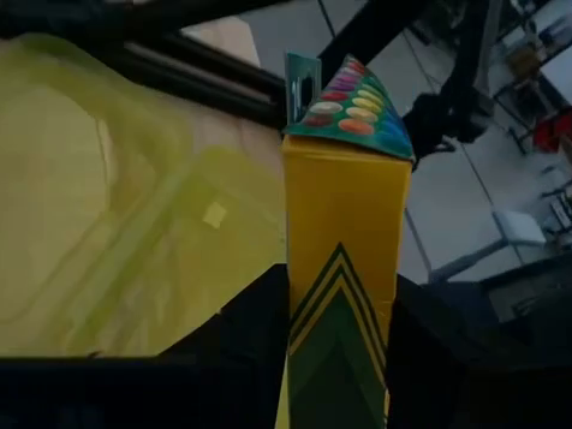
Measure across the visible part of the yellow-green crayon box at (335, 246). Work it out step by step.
Physical size ≈ 2.2 cm
Edge pixels: (287, 246), (399, 246)
Apparent size = 399 − 287 = 112 px
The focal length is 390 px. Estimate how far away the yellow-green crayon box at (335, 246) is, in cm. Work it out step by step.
Depth = focal length × physical size / apparent size = 390 × 2.2 / 112 = 7.7 cm
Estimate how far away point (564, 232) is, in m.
3.253
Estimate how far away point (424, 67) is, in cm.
297.6
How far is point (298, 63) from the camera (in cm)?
14.4
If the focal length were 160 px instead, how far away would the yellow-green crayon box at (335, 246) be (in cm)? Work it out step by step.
Depth = focal length × physical size / apparent size = 160 × 2.2 / 112 = 3.1 cm
